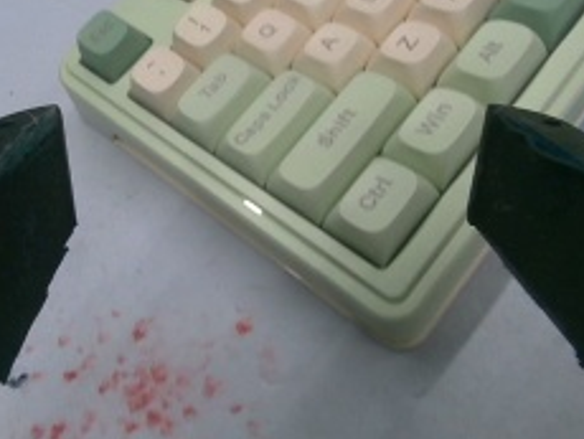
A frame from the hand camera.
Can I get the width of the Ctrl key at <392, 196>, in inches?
Width-wise, the Ctrl key at <392, 196> comes in at 0.7 in.
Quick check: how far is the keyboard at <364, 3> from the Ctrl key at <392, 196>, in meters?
The Euclidean distance from the keyboard at <364, 3> to the Ctrl key at <392, 196> measures 0.060 m.
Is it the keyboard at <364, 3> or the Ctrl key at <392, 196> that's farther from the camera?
As for the keyboard at <364, 3> and the Ctrl key at <392, 196>, the farther away is the keyboard.
